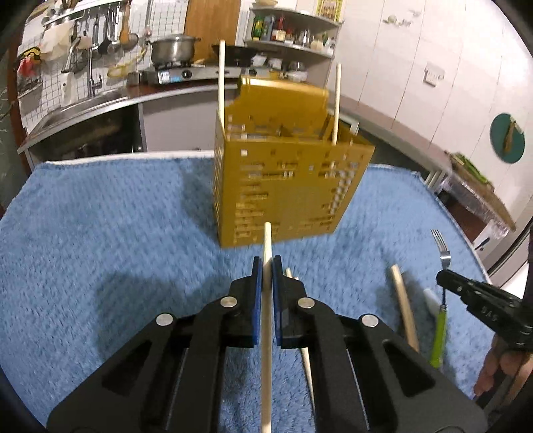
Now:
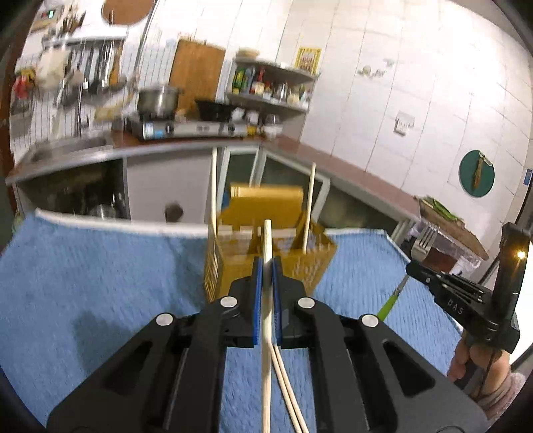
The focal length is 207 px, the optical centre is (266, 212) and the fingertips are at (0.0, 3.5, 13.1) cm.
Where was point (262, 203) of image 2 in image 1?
[281, 96]
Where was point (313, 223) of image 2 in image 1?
[343, 128]
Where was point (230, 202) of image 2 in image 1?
[241, 90]
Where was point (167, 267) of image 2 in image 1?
[173, 189]
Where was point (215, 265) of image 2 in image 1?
[220, 157]
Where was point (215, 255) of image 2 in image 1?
[220, 147]
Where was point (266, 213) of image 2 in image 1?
[286, 112]
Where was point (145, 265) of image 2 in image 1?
[149, 188]
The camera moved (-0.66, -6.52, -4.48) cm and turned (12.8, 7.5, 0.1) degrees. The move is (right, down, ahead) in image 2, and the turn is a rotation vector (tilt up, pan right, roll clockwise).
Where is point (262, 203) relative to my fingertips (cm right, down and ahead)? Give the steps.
Match in image 1: (281, 96)
Lens distortion: too large to triangulate
Estimated depth ~ 25.9 cm
Right of the camera = (x - centre x) * depth / focal length = (262 - 266) * 25.9 / 207 = -0.5 cm
Down from the camera = (y - centre y) * depth / focal length = (203 - 212) * 25.9 / 207 = -1.1 cm
From the fingertips = (right, down, depth) - fingertips = (-0.5, -1.1, 25.9) - (0.0, 3.5, 13.1) = (-0.5, -4.6, 12.8) cm
If I closed now, would that point be between the fingertips? no
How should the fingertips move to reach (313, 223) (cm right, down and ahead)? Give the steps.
Match in image 1: (343, 128)
Lens distortion: too large to triangulate
Estimated depth ~ 29.1 cm
Right of the camera ~ 6.8 cm
Down from the camera ~ 1.6 cm
From the fingertips = (right, down, depth) - fingertips = (6.8, 1.6, 29.1) - (0.0, 3.5, 13.1) = (6.8, -1.9, 16.0) cm
If I closed now, would that point be between the fingertips? no
